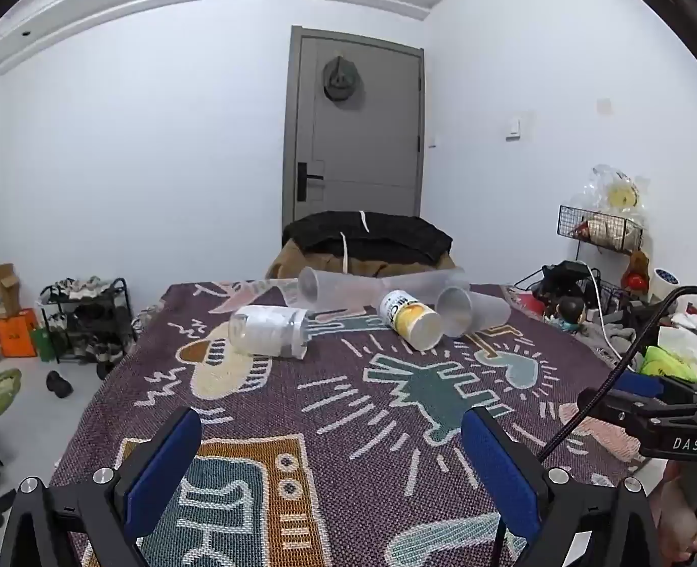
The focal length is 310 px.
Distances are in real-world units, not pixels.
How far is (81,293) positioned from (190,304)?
1.480 m

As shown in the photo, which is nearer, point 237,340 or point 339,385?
point 339,385

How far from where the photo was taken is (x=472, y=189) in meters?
1.464

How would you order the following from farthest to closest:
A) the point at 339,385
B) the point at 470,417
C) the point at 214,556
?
1. the point at 339,385
2. the point at 214,556
3. the point at 470,417

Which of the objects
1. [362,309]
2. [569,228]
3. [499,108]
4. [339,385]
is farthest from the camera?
[499,108]

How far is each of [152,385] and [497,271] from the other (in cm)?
138.9

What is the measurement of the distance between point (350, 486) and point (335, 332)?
30.1 cm

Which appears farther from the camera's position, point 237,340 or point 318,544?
point 237,340

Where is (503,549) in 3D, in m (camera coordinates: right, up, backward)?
(0.123, -0.192, -0.147)

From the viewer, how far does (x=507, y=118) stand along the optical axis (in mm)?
1138

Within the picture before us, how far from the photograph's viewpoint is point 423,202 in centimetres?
197.3

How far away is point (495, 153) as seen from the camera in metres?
1.261

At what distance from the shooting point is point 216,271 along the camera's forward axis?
1.791 metres

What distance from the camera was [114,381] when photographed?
0.864 feet

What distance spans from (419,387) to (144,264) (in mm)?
1868

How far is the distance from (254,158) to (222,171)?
0.199 metres

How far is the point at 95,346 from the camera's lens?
1.430 meters

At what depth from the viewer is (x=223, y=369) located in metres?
0.373

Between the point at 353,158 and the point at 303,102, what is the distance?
0.466 meters

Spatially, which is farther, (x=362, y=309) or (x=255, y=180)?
(x=255, y=180)

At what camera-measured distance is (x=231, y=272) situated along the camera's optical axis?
1824 millimetres

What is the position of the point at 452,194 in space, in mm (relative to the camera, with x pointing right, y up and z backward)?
(586, 511, -1649)

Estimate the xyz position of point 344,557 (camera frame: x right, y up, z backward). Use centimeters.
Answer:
(0.1, -18.6, -15.3)
